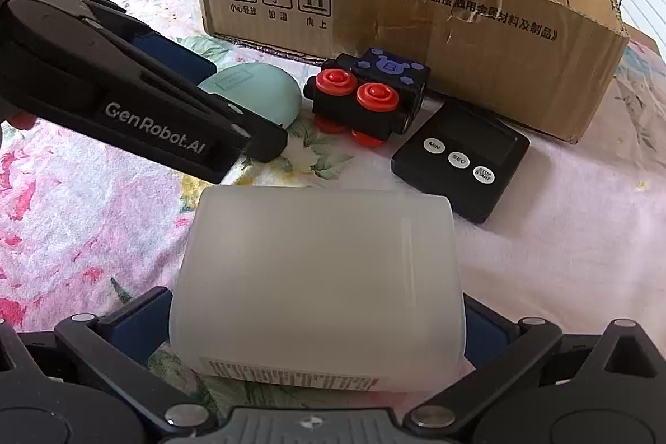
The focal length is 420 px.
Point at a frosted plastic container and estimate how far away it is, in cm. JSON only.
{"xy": [314, 288], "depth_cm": 10.5}
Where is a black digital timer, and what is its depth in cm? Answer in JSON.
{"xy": [463, 156], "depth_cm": 19.2}
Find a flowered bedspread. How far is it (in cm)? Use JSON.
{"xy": [603, 227], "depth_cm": 17.5}
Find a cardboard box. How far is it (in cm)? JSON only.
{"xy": [522, 34], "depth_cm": 17.3}
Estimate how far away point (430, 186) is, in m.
0.184
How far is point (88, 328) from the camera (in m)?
0.079
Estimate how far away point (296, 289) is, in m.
0.105
